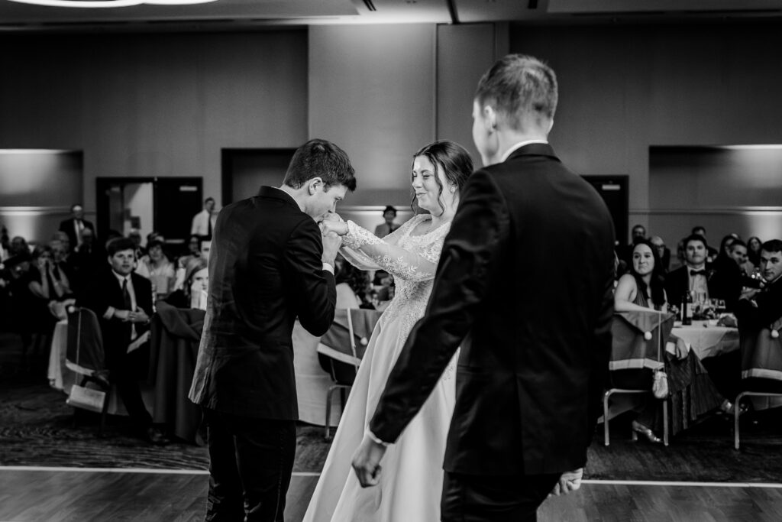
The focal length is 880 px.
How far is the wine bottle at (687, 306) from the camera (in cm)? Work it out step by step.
Opposite edges: (687, 292), (686, 324)
Real span ≈ 21.8 cm
Span in the image = √((687 − 686)² + (324 − 292)²) = 32 px
Depth = focal length × real span / span in the image = 880 × 21.8 / 32 = 599.5 cm
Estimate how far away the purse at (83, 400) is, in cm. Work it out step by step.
Opposite edges: (69, 393), (104, 403)
Real span ≈ 23.8 cm
Span in the image = √((104 − 69)² + (403 − 393)²) = 36 px
Depth = focal length × real span / span in the image = 880 × 23.8 / 36 = 581.8 cm
